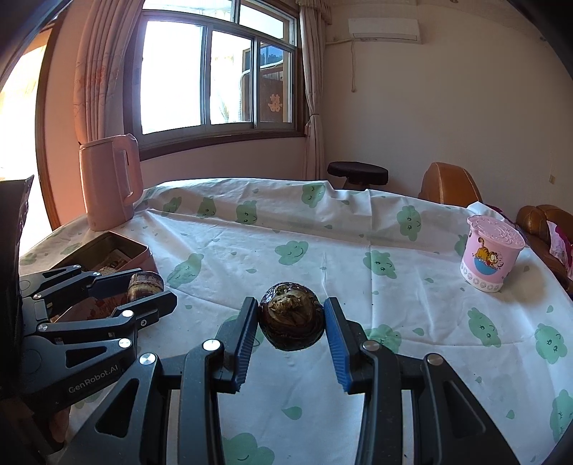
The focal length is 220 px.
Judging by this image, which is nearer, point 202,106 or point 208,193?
point 208,193

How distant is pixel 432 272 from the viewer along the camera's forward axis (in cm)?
25.8

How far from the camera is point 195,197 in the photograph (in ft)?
1.391

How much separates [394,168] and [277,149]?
123.4cm

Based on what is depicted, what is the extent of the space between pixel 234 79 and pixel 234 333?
75.85 inches

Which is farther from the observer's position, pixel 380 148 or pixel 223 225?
pixel 380 148

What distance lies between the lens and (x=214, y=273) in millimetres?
260

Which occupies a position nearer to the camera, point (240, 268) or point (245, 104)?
point (240, 268)

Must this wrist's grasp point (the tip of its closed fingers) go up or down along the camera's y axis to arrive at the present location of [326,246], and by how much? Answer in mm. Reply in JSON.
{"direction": "up", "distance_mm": 36}

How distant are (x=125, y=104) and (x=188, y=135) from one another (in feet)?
1.693

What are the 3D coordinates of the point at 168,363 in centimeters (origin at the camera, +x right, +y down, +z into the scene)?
(-4.7, 4.6, 6.8)

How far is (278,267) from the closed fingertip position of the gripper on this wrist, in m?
0.147

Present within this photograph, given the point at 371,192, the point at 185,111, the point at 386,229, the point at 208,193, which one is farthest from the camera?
the point at 185,111

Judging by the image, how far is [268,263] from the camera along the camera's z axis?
0.925 ft

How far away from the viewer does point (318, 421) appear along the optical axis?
114mm

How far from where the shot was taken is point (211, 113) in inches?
51.70

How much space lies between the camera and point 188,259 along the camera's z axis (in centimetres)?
28.4

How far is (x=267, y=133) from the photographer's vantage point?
5.627 feet

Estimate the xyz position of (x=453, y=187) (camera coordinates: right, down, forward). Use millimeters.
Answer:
(895, -318, 916)

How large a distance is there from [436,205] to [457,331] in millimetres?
244

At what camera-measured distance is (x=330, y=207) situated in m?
0.353

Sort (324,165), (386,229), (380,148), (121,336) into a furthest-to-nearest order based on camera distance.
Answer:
(324,165) > (380,148) > (386,229) > (121,336)

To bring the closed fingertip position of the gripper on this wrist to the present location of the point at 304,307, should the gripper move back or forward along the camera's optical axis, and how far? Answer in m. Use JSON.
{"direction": "back", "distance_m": 0.019}

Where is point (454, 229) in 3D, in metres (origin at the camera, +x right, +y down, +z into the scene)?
(0.287, -0.029, 0.301)

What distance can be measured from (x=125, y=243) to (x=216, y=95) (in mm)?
1551

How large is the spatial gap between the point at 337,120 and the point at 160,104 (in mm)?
1844

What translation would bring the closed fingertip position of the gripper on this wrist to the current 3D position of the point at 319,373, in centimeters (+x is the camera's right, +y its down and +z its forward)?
(2.3, 6.2, 2.0)
